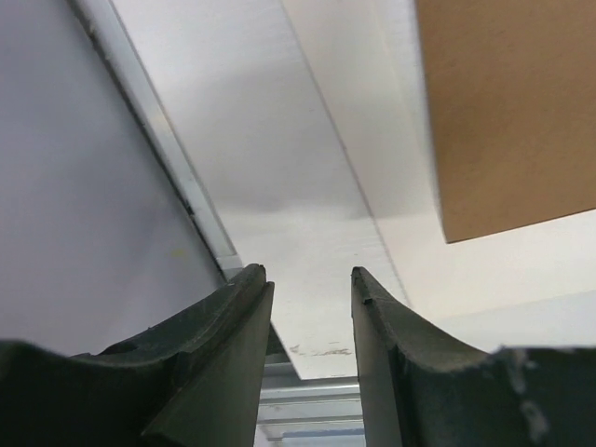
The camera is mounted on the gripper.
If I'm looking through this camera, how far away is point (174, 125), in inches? 6.1 inches
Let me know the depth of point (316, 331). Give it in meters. 0.225 meters
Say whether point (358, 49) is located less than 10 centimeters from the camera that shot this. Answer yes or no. no
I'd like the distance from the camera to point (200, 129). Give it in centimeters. 15.4 centimeters
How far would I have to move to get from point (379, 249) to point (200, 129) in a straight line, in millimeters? 91 millimeters
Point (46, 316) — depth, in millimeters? 148 millimeters
